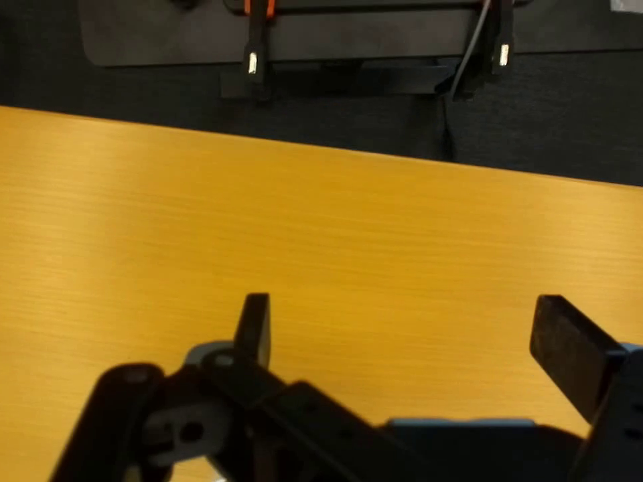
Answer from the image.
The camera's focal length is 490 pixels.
Relative to the camera, the point at (323, 132) sits at a depth of 1398 mm.
The point at (155, 32) has a depth from the camera of 494 mm.
From where the picture was taken, the point at (473, 232) is about 428 mm away.
Along the optical axis, the point at (196, 93) is offset behind the point at (378, 442) by 1303 mm.
When the point at (207, 21) and the point at (615, 98) are compared by camera distance, the farther is the point at (615, 98).
Measured in 3D, the distance from the point at (196, 93) to the point at (207, 21) is 942 mm.
Measured in 3D, the distance from the point at (323, 132) to the point at (473, 232) is 1023 mm.
